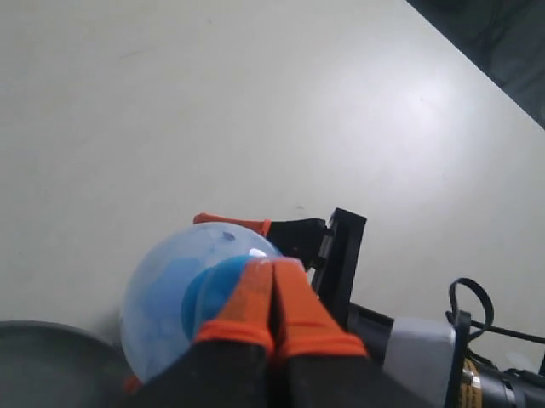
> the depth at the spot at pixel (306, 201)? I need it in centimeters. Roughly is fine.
41 centimeters
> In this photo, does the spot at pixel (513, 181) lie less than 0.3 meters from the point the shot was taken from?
No
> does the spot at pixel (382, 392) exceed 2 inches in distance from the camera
Yes
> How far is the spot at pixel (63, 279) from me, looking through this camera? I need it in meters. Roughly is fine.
0.31 meters
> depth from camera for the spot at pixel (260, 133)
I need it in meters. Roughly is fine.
0.42 meters
